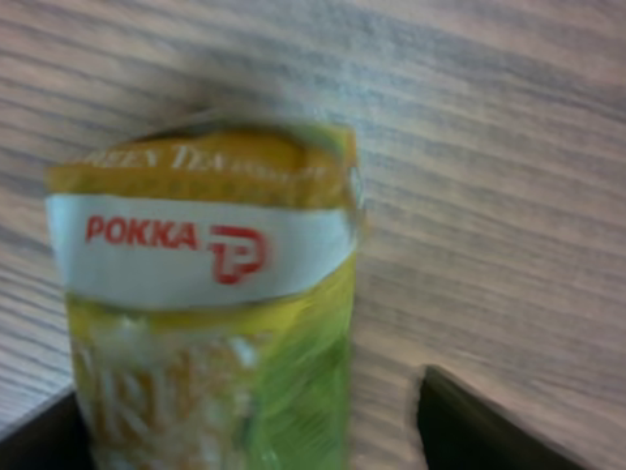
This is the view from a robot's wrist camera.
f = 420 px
| the surface at x=592, y=261 distance from viewpoint (inches) | 6.1 |
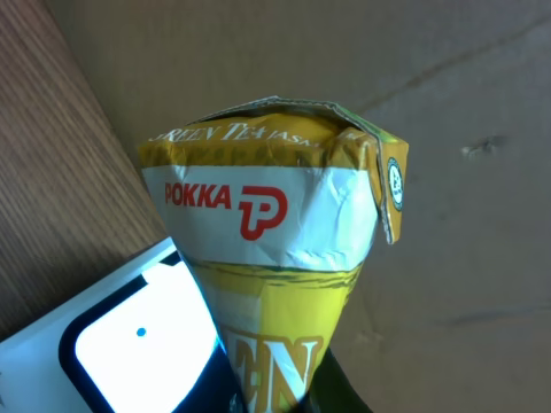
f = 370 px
| the surface at x=111, y=152 distance from viewpoint (inches) | 11.3 |
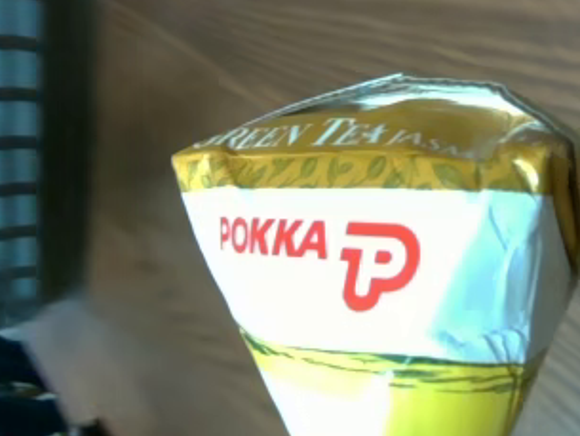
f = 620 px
| the surface at x=208, y=216 distance from viewpoint (inches) | 3.0 |
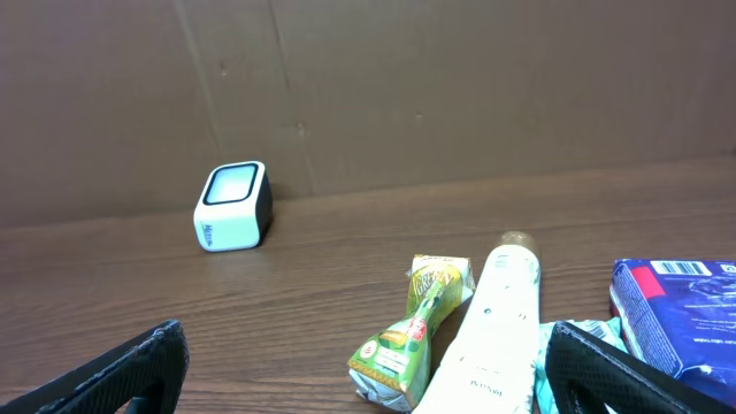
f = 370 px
| the surface at x=294, y=23 distance from viewpoint (inches) | 21.2 |
